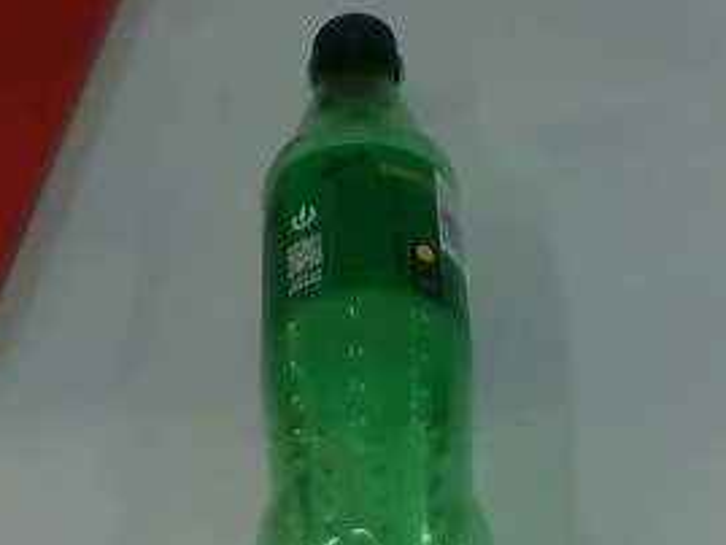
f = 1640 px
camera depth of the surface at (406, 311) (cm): 44.6
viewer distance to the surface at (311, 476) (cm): 42.6
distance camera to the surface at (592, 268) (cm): 53.6
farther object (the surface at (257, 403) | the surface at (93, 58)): surface at (93, 58)
